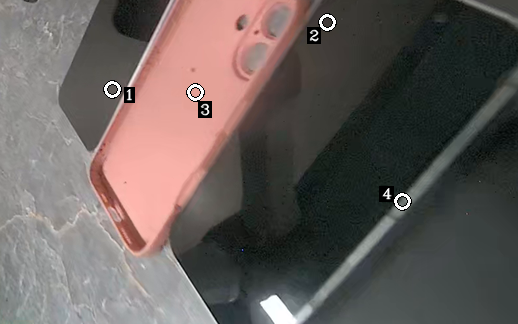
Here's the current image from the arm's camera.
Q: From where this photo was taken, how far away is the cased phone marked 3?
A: The depth is 0.235 m.
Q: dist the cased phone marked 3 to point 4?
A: About 0.106 m.
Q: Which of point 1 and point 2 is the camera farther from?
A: Point 1, I'd say.
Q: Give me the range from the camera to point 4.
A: The camera is 0.176 m from point 4.
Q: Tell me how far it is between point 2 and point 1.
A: Best guess: 0.137 m.
